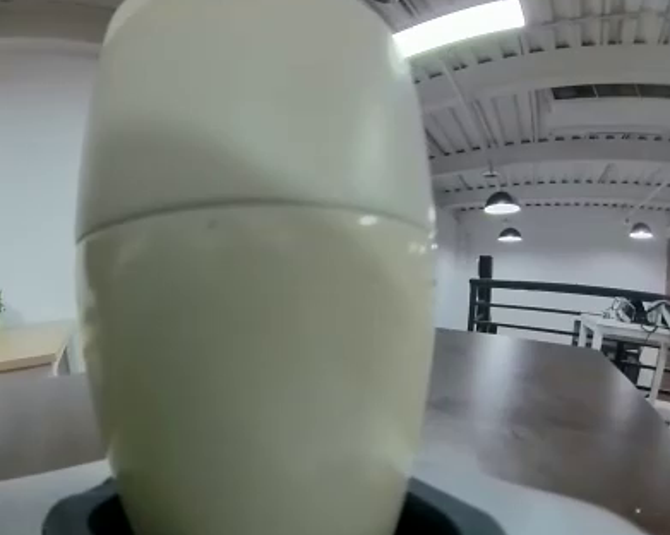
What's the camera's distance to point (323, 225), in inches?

Its depth is about 2 inches.

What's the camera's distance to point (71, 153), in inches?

Its depth is about 39 inches.

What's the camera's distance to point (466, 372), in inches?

Its depth is about 17 inches.

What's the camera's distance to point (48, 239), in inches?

Its depth is about 35 inches.

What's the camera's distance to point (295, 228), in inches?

Its depth is about 2 inches.

